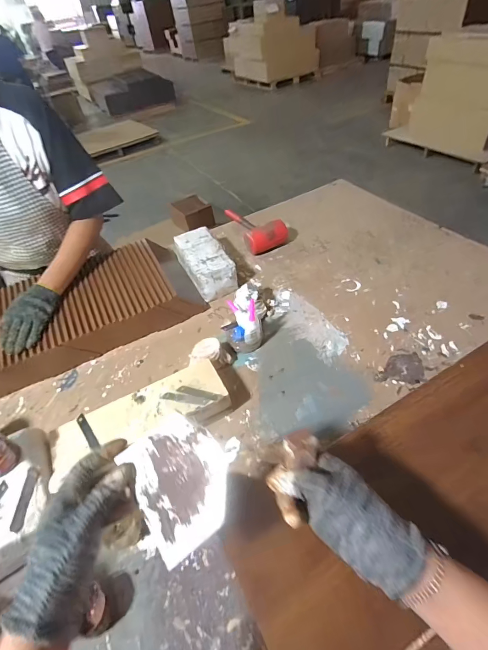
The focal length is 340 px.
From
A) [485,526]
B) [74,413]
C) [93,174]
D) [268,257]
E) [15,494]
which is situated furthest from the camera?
[268,257]

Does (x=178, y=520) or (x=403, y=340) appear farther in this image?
(x=403, y=340)

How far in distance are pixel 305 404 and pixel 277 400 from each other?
60 millimetres

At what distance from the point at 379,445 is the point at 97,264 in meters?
0.86

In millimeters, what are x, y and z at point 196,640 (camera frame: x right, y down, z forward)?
(-65, 438, 471)

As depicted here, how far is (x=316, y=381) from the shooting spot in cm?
75.6

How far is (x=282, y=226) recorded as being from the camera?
3.509ft

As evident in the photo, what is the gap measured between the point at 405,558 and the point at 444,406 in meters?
0.28

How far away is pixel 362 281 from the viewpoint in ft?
3.19

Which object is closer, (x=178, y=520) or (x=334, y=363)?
(x=178, y=520)

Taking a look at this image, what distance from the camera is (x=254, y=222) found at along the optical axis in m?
1.25

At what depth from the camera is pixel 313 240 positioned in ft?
3.77

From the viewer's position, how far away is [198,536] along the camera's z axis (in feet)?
1.05

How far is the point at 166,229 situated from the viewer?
2812 millimetres

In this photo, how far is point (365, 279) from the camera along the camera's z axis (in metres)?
0.97

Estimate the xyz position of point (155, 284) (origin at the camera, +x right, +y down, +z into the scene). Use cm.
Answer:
(-23.3, -10.7, 89.8)

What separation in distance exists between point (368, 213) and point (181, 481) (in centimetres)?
116.0

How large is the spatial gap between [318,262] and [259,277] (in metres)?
0.19

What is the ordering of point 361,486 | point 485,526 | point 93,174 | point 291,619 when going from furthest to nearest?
1. point 93,174
2. point 485,526
3. point 291,619
4. point 361,486

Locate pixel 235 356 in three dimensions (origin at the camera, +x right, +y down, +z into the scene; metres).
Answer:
(-0.020, 0.076, 0.827)

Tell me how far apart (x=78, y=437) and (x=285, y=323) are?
0.53 meters

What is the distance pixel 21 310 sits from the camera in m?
0.79

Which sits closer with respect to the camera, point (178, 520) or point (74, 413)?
point (178, 520)
